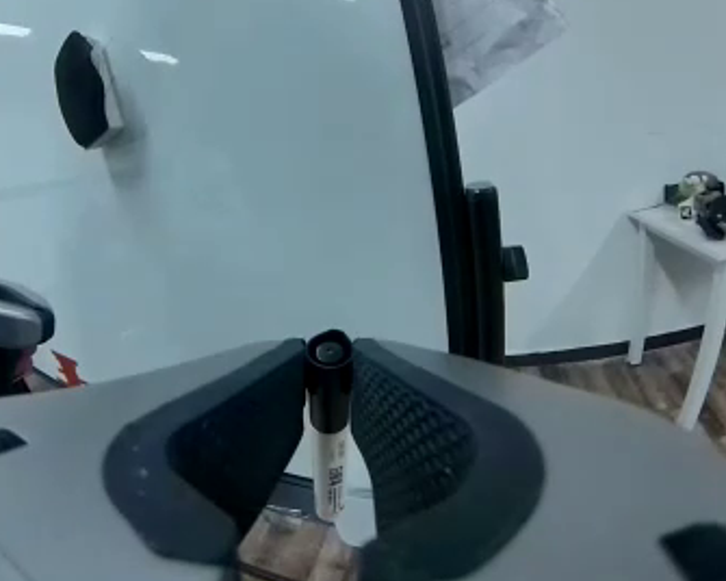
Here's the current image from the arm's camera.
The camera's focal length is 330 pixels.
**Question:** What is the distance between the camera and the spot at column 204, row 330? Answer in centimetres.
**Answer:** Its depth is about 32.6 cm.

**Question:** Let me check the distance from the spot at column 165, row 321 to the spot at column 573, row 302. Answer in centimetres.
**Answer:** About 175.9 cm apart.

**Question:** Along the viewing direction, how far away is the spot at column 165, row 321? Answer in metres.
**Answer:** The camera is 0.339 m from the spot at column 165, row 321.

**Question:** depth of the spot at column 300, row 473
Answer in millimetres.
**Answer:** It's 378 mm away.

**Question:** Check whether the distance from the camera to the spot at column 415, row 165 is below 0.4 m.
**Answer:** Yes.

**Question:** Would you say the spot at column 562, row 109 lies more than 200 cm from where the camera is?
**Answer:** No.

